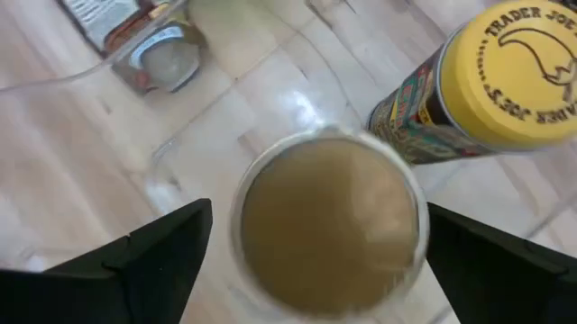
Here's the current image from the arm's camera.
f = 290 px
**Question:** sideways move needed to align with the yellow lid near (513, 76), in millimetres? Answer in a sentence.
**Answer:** Lining my fingers up with the yellow lid near (513, 76) takes a sideways move of 59 mm to the right.

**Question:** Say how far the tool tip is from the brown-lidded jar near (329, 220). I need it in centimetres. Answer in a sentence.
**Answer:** The Euclidean distance from the gripper fingertips to the brown-lidded jar near (329, 220) is 2.3 cm.

